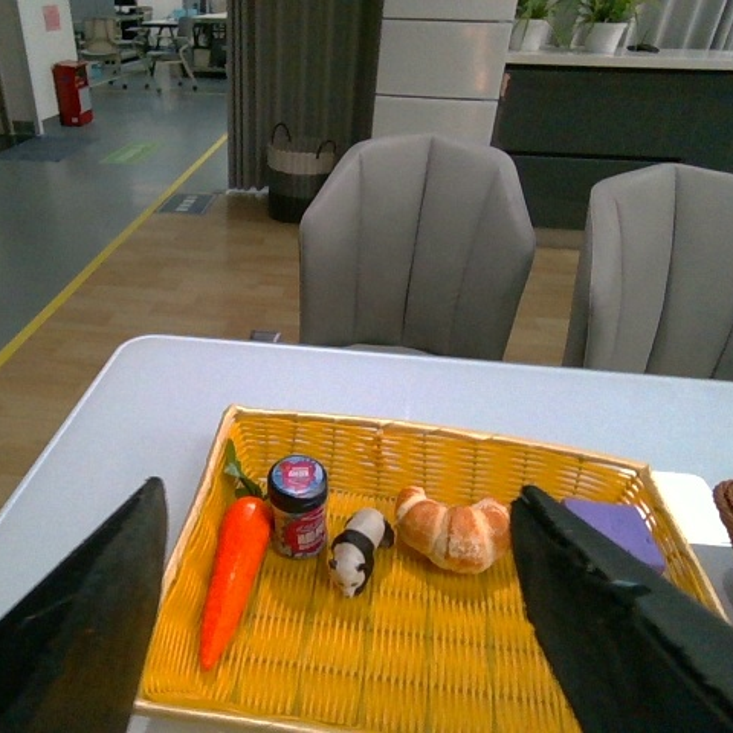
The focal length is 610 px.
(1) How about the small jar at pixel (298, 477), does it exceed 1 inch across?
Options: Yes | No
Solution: Yes
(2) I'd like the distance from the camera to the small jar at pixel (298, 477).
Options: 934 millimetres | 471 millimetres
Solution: 471 millimetres
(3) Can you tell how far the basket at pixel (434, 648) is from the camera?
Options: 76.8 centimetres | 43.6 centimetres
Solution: 43.6 centimetres
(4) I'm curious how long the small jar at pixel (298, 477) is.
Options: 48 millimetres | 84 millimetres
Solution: 84 millimetres
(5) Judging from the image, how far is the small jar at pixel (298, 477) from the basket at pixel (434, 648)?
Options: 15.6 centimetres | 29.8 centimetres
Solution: 15.6 centimetres
